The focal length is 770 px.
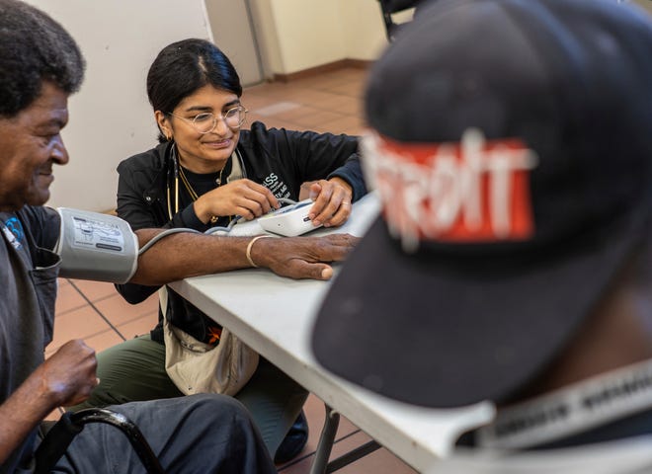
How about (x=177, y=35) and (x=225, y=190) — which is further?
(x=177, y=35)

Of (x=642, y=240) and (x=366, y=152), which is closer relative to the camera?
(x=642, y=240)

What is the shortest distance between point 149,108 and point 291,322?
3.23 meters

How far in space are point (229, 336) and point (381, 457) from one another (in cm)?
72

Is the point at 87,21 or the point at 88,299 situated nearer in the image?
the point at 88,299

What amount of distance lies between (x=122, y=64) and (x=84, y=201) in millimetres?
764

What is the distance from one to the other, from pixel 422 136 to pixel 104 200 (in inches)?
157

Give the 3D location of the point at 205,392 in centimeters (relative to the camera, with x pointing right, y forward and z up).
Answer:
(-23, 149, -30)

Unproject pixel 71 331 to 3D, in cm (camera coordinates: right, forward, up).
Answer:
(-98, 297, -36)

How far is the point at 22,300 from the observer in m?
1.29

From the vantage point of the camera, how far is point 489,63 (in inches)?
17.1

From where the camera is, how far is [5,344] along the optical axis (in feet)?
3.99

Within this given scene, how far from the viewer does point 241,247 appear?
58.7 inches

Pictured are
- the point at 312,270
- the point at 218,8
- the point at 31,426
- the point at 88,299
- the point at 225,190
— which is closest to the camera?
the point at 31,426

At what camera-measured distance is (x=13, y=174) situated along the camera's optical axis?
3.90ft

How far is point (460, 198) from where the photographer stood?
0.46 m

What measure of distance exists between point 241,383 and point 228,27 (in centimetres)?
542

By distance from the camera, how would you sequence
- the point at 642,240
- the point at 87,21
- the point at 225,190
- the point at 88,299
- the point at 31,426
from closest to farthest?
the point at 642,240 < the point at 31,426 < the point at 225,190 < the point at 88,299 < the point at 87,21

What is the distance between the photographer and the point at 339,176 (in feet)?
5.76

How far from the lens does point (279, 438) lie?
1.66m

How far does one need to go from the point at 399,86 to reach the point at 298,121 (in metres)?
4.90

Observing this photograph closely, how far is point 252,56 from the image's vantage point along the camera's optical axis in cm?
677

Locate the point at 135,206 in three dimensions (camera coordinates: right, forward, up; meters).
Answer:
(-0.46, 1.86, 0.07)
